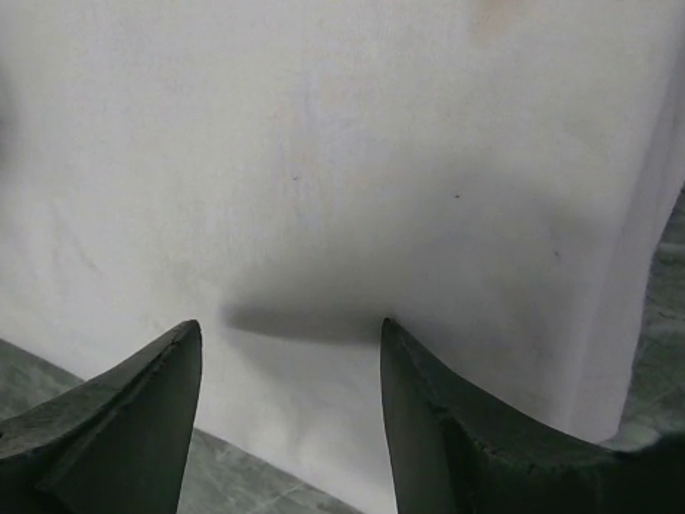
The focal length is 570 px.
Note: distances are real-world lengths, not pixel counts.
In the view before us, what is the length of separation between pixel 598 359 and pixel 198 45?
0.115 metres

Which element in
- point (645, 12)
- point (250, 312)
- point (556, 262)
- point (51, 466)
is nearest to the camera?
point (51, 466)

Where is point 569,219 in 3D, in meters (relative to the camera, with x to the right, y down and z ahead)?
(0.043, -0.007, 0.112)

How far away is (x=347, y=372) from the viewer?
0.157 metres

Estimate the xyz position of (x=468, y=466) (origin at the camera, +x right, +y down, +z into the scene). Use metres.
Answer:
(0.015, 0.025, 0.068)

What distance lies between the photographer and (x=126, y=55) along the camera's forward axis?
0.140 m

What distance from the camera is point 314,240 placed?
0.462 ft

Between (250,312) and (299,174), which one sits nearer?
(299,174)

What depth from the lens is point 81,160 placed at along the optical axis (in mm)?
163

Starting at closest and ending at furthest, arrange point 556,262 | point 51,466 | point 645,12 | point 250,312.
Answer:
point 51,466 < point 645,12 < point 556,262 < point 250,312

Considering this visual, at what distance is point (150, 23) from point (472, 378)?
4.48 inches

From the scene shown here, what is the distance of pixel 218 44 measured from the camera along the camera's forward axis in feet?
0.418

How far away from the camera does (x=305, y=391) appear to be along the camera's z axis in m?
0.165

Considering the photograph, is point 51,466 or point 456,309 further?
point 456,309

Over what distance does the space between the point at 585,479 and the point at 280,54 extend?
104mm

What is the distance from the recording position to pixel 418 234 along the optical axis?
12.8 cm

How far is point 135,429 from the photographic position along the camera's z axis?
0.091m

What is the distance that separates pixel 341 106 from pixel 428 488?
0.253 ft

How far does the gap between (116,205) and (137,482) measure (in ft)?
0.310

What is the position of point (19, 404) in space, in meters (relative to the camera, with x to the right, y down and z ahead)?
(-0.195, 0.089, 0.331)

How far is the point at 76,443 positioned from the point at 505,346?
9.4 centimetres

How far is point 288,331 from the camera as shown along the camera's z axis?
159 millimetres

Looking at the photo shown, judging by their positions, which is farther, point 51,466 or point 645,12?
point 645,12
